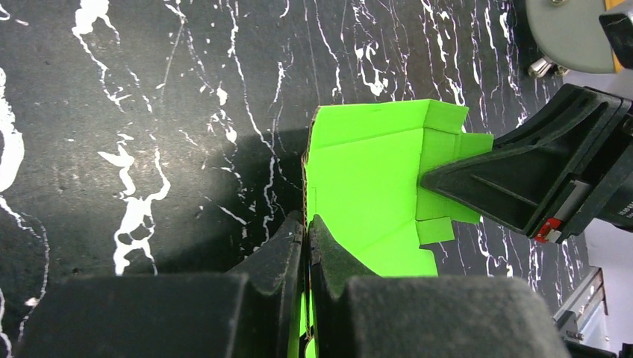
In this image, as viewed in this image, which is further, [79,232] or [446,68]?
[446,68]

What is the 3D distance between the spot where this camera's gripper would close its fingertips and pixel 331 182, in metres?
0.041

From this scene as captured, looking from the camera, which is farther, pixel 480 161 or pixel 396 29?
pixel 396 29

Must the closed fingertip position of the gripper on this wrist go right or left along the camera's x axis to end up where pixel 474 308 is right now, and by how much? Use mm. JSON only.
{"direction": "right", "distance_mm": 18}

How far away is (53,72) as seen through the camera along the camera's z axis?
0.133 meters

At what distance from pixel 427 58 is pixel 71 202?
30.3 centimetres

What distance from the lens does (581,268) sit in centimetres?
56.1

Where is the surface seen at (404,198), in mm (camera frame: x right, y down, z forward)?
(72, 12, 248)

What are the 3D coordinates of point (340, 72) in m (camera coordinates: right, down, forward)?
(0.022, -0.080, 0.235)

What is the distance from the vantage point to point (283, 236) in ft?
0.365

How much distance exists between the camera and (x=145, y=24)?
156 mm

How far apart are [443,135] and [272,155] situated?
0.430 ft

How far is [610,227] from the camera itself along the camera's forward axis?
58.4 cm

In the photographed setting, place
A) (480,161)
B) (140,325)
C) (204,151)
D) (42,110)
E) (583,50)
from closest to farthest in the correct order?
(140,325)
(42,110)
(204,151)
(480,161)
(583,50)

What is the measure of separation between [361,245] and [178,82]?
148 mm

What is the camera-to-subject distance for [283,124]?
0.201 meters

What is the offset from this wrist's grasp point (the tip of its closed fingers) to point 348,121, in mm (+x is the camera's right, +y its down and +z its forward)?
(23, -51, 28)

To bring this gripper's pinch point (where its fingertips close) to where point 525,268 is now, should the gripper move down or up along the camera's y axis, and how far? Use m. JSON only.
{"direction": "down", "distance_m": 0.093}

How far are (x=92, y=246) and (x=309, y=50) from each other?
0.170 metres

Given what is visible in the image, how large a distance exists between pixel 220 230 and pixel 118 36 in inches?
4.11

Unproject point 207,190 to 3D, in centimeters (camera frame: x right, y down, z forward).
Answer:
(-5.4, 0.4, 16.9)

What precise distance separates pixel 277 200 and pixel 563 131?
182mm

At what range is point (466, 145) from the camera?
9.43 inches

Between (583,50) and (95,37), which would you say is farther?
(583,50)

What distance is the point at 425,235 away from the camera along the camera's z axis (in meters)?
0.265

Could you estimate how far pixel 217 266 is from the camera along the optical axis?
0.169 metres

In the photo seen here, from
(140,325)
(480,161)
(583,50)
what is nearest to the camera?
(140,325)
